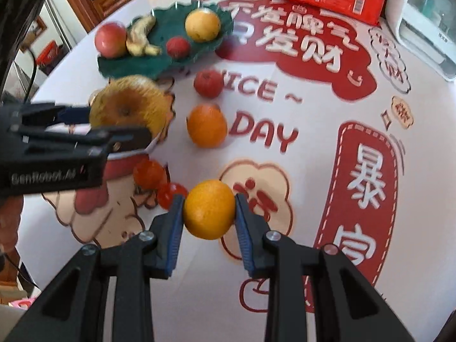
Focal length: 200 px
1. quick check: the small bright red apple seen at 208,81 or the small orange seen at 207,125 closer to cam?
small orange
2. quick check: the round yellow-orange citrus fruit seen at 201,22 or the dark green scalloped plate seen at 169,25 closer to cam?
round yellow-orange citrus fruit
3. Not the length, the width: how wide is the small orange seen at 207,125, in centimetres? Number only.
3.7
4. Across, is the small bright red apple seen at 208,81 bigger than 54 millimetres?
no
